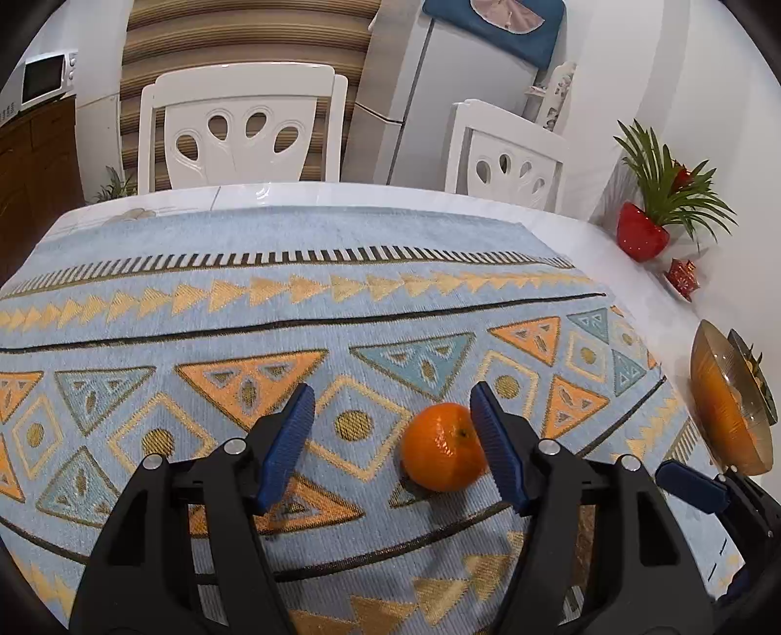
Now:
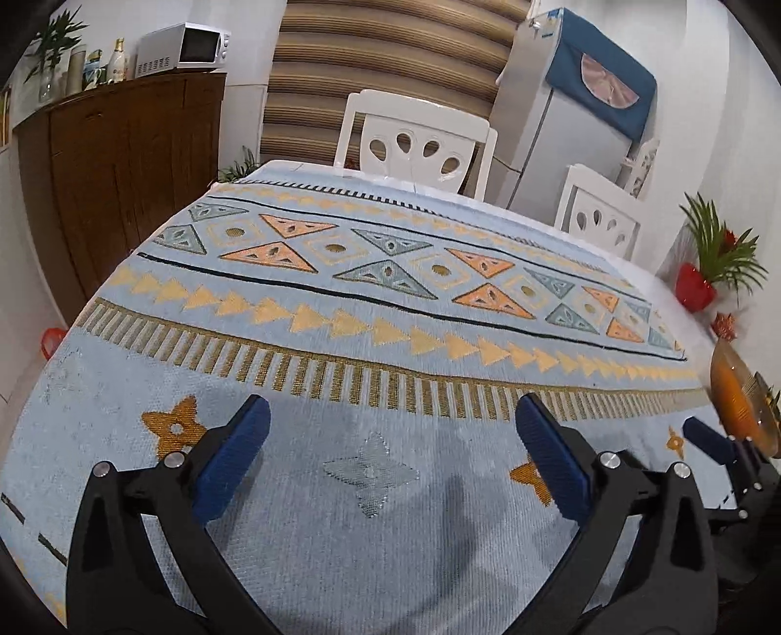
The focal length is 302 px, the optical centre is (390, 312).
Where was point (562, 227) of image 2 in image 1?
[457, 186]
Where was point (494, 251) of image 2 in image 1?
[286, 328]
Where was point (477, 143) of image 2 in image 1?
[319, 98]
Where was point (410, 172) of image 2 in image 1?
[233, 165]
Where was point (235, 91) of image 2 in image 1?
[88, 110]
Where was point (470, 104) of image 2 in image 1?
[342, 59]
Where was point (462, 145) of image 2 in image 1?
[298, 107]
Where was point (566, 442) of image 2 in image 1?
on the gripper
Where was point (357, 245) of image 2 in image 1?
[56, 417]
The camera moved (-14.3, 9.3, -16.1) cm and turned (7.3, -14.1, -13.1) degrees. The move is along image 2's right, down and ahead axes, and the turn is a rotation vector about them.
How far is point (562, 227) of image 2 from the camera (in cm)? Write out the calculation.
Match in image 1: (457, 186)
Lens distortion: too large to triangulate
Estimated depth ≈ 68.6 cm
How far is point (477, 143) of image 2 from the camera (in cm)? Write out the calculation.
Match in image 1: (319, 98)
Lens distortion: too large to triangulate
Estimated depth ≈ 64.6 cm
